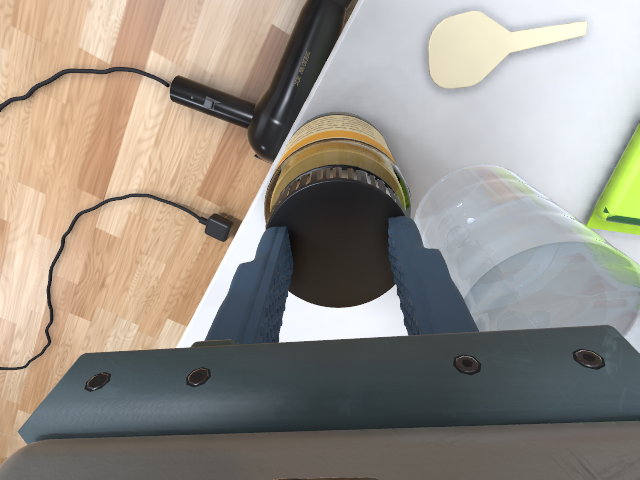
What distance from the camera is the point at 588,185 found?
10.92 inches

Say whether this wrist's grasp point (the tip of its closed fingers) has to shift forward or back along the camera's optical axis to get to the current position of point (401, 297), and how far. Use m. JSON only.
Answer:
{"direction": "back", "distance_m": 0.038}

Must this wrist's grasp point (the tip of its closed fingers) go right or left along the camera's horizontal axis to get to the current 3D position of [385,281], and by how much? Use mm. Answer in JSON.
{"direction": "right", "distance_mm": 22}

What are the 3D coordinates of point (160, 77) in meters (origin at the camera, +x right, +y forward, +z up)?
(-0.232, 0.541, 0.236)

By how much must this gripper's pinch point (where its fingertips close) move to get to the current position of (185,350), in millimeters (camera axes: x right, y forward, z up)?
(-37, -85, -23)

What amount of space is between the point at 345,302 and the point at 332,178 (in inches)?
2.45

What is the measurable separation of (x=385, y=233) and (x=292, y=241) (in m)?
0.04

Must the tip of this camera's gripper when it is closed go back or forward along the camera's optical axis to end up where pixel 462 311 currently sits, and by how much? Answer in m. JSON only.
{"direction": "back", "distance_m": 0.065}

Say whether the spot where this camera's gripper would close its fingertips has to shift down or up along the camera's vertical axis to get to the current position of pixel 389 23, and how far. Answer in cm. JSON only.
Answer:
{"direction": "up", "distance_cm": 13.6}

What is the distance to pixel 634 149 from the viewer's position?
25.2 centimetres

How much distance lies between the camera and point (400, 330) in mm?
351

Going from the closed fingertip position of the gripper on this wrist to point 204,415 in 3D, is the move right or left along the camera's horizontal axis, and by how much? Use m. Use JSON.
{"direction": "left", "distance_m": 0.028}

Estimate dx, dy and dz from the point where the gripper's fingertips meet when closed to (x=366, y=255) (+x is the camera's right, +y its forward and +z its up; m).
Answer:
(0.012, 0.002, -0.006)

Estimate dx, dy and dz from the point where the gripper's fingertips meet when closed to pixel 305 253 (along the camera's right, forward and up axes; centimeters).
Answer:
(-1.5, 0.3, -0.5)

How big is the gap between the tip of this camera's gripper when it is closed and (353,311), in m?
0.19

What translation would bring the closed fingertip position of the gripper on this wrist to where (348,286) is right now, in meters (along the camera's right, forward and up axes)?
(0.005, 0.011, -0.021)

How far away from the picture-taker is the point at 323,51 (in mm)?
457

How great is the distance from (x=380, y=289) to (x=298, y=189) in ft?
0.20

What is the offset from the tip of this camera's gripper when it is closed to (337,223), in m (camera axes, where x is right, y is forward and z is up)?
(-0.001, -0.005, 0.008)

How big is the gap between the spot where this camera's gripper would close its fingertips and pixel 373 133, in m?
0.09
